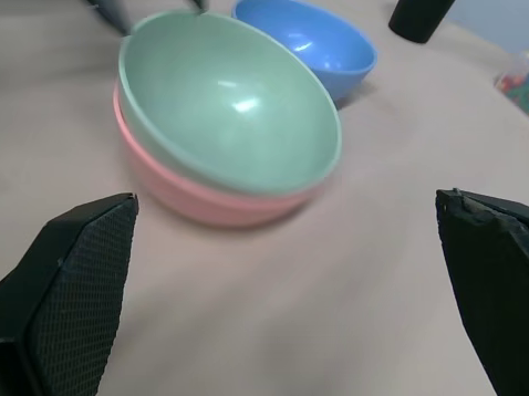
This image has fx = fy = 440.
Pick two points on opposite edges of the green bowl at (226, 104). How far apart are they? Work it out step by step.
Real size ≈ 13.1 cm
Edge pixels: (120, 55), (338, 156)
Size in the image = √((338 - 120)² + (156 - 55)²) = 240 px
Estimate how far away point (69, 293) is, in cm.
6.7
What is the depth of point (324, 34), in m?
0.422
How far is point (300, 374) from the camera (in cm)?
20.7
